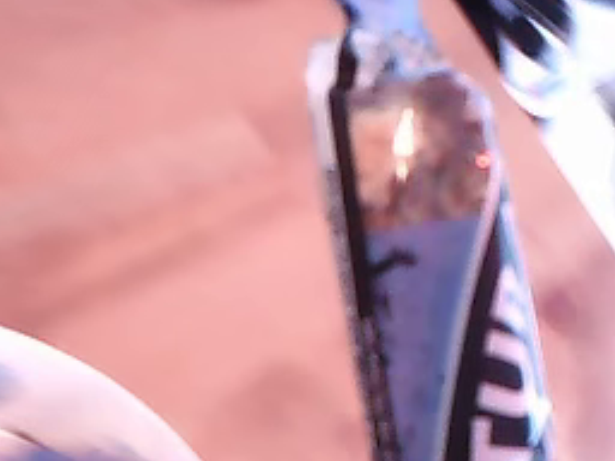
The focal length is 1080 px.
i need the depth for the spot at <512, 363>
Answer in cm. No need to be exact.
11

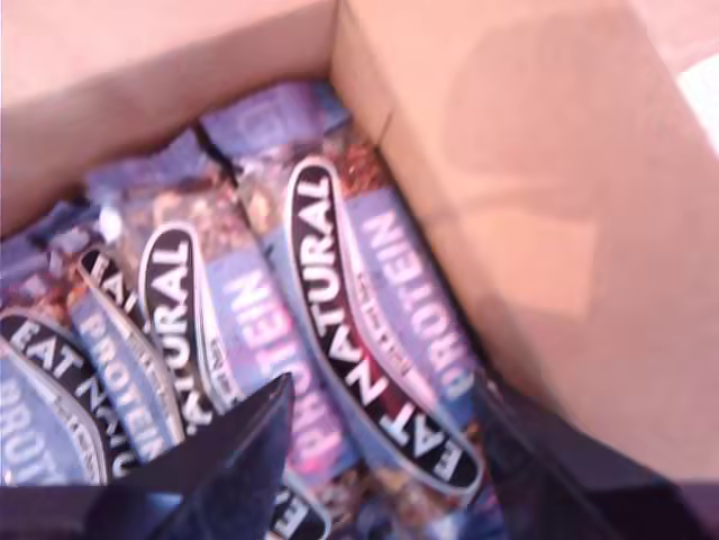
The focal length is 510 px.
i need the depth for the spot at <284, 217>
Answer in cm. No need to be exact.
13

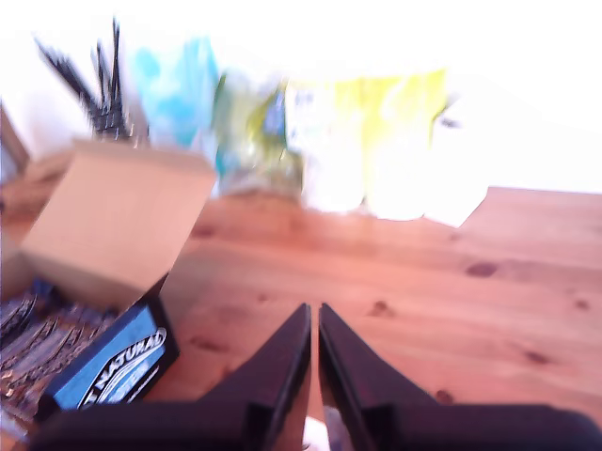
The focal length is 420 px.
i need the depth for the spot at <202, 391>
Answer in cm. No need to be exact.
43

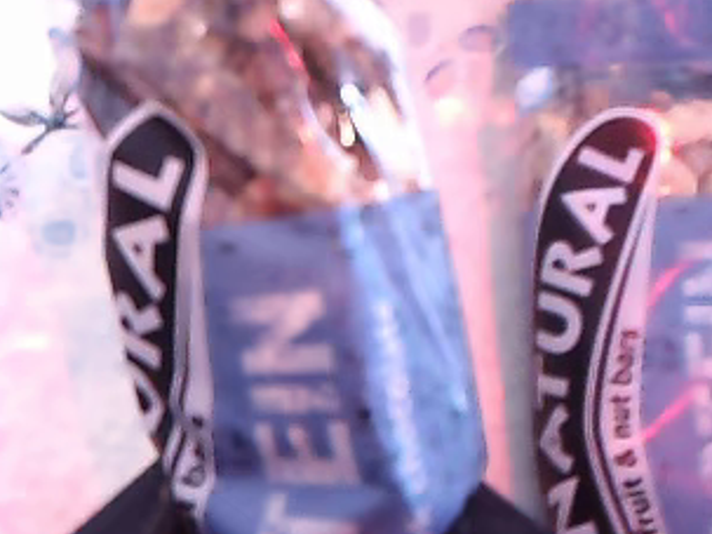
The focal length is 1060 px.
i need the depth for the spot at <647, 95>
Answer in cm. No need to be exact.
16

